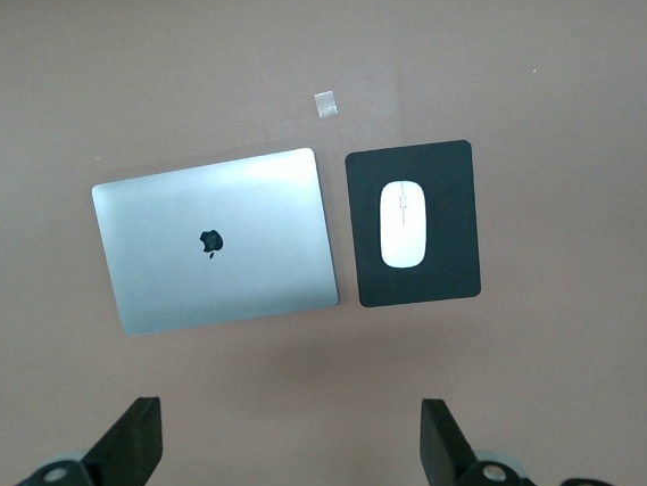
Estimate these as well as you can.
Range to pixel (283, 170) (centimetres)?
Its depth is about 56.8 cm.
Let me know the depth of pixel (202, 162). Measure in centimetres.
I'd estimate 58.2 cm.
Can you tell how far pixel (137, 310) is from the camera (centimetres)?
The camera is 60.1 cm from pixel (137, 310).
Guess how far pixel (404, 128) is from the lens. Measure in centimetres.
Close to 56.8 cm.
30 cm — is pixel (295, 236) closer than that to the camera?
no
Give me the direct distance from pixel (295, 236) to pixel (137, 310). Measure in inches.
approx 9.5 in
